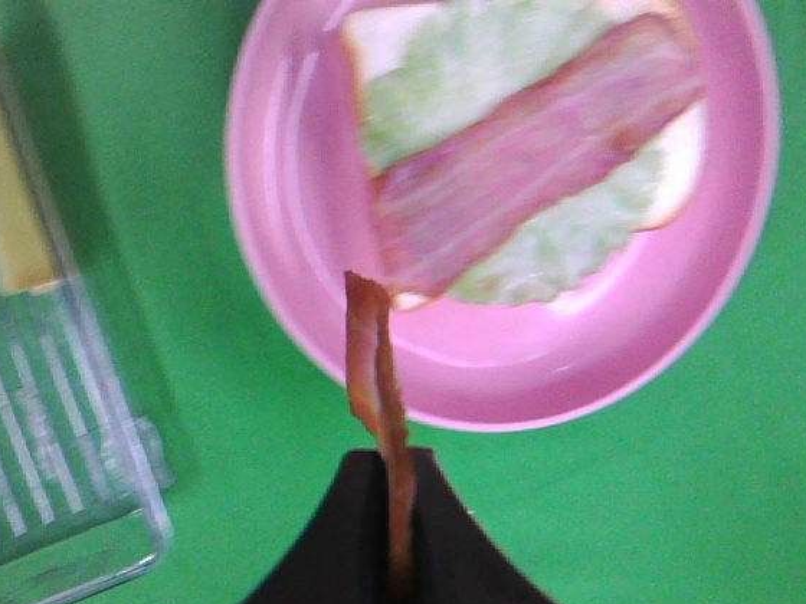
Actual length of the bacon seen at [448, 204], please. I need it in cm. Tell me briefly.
About 13.8 cm, I think.
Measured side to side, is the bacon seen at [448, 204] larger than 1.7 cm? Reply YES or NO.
YES
